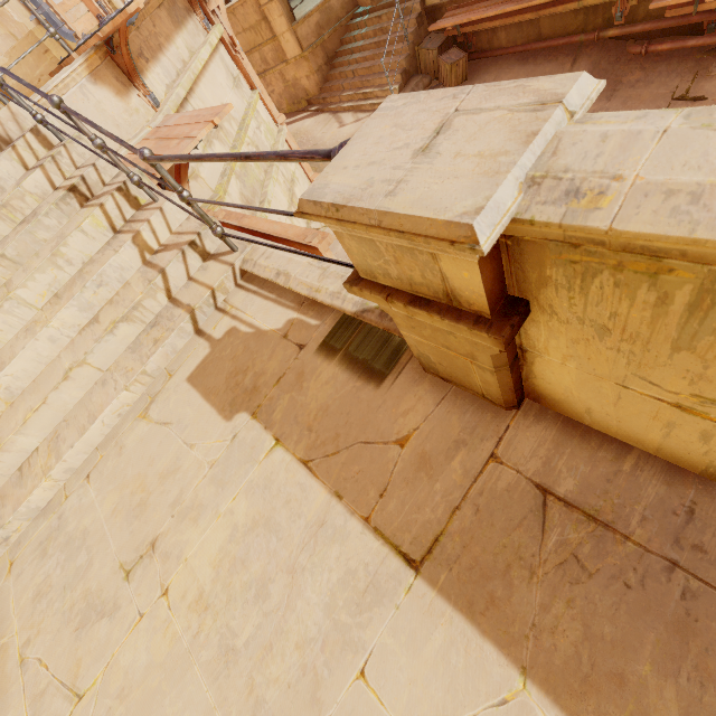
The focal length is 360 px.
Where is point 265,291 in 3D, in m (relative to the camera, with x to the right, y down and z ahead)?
(-0.78, -0.56, 3.02)

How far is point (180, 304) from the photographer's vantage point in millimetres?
3238

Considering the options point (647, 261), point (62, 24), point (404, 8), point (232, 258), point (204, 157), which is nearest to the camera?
point (647, 261)

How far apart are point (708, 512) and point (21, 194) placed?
5.84m

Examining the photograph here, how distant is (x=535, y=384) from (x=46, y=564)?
3.35 metres

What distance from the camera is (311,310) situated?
8.67 ft

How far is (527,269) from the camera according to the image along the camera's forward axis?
0.94 meters

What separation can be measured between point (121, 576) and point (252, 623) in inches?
41.1

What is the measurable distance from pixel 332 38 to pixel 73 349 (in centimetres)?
1339

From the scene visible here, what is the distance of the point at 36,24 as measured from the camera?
5.93 m

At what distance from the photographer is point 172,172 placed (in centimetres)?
564

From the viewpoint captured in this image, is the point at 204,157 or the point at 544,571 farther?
the point at 204,157

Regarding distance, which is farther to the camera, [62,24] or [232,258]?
[62,24]

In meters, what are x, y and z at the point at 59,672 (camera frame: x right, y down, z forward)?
(-1.67, 1.76, 2.00)

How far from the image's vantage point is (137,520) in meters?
2.33

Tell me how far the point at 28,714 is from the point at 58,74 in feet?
20.7

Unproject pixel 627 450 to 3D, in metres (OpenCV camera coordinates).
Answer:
(1.05, 0.36, 1.40)

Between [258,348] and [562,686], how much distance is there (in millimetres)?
2361

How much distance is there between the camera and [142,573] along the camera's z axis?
2104 millimetres

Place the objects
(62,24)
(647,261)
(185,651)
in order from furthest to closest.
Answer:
(62,24), (185,651), (647,261)

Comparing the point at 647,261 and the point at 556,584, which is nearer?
the point at 647,261

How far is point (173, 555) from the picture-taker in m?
2.07

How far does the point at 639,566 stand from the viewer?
1.22 metres
